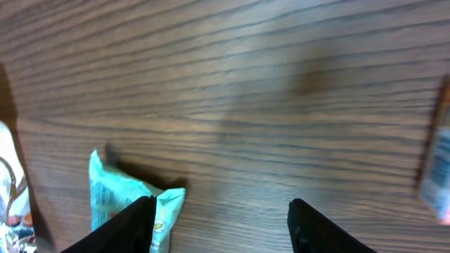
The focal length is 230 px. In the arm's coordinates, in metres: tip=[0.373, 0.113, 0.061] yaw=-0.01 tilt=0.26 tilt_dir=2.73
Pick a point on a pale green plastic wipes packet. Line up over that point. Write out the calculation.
Pale green plastic wipes packet: pixel (117, 189)
Spot straight below the gripper: (247, 145)
Gap right in the picture ≈ -0.092 m
Gap up in the picture ≈ -0.036 m
Picture right, in the arm's axes = (cos(yaw), sin(yaw)) = (cos(-0.01), sin(-0.01)) = (1.000, -0.010)
Picture up, in the arm's axes = (-sin(yaw), cos(yaw)) = (0.010, 1.000)
Move = gap right × picture right + gap up × picture up = -0.092 × (1.000, -0.010) + (-0.036) × (0.010, 1.000) = (-0.092, -0.035) m
Target = tip + move = (0.373, 0.113) + (-0.092, -0.035) = (0.281, 0.078) m
Length of the move = √((-0.092)² + (-0.035)²) = 0.098 m
Lined up before moving (within 0.02 m)? 0.098 ≥ 0.02, so no
